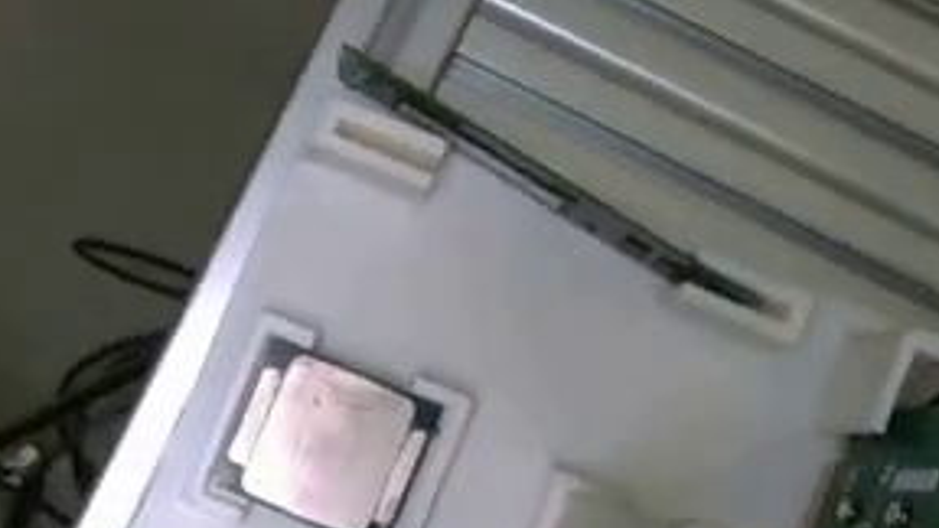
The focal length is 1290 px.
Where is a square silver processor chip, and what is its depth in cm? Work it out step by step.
Position in the image: (327, 451)
Edges: (243, 411), (412, 479)
Size in the image = sqrt((412 - 243)**2 + (479 - 411)**2) = 182 px
Real size ~ 5.1 cm
Depth = focal length * real size / size in the image = 1290 * 5.1 / 182 = 36.1 cm
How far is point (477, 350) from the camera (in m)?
0.371
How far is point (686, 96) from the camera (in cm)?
38.3
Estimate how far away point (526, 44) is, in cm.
38.4
